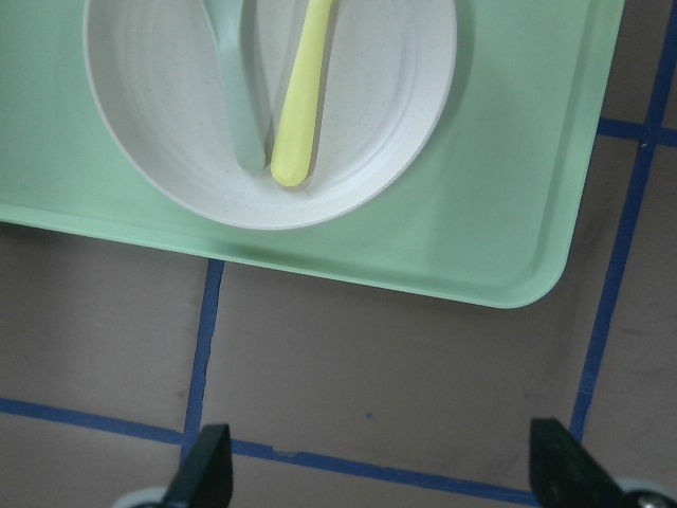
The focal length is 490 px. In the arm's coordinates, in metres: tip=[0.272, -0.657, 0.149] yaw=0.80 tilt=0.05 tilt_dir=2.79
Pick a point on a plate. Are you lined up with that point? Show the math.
Plate: pixel (151, 60)
Going straight down, the gripper lands at: (366, 333)
Offset right in the picture ≈ -0.121 m
Offset up in the picture ≈ 0.164 m
Picture right, in the arm's axes = (cos(yaw), sin(yaw)) = (cos(0.80), sin(0.80)) = (0.697, 0.717)
Picture up, in the arm's axes = (-sin(yaw), cos(yaw)) = (-0.717, 0.697)
Move = offset right * picture right + offset up * picture up = -0.121 * (0.697, 0.717) + 0.164 * (-0.717, 0.697) = (-0.202, 0.028) m
New position = tip + move = (0.272, -0.657) + (-0.202, 0.028) = (0.070, -0.629) m
Length of the move = sqrt((-0.202)^2 + 0.028^2) = 0.204 m
Lined up (within 0.02 m)? 0.204 >= 0.02, so no
